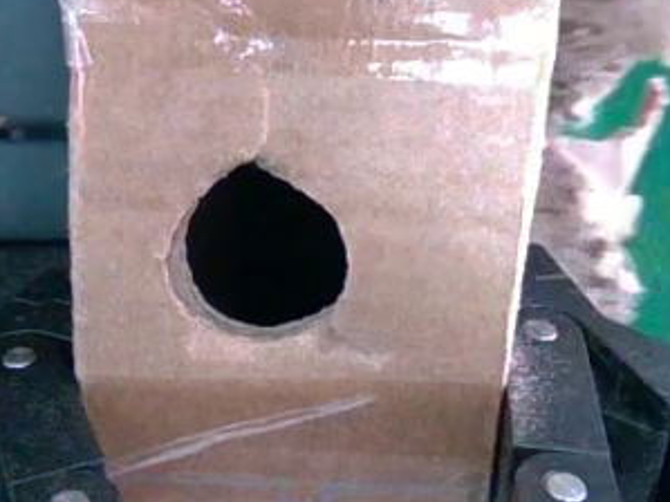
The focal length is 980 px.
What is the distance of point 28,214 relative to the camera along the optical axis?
0.362 m

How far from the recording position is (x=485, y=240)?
104 mm

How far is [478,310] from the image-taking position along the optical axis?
4.21 inches

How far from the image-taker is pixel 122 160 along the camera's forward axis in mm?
99

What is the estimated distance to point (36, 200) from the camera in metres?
0.362

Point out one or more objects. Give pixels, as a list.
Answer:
- box (305,52)

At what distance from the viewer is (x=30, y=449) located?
0.319 feet

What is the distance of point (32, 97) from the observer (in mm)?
363
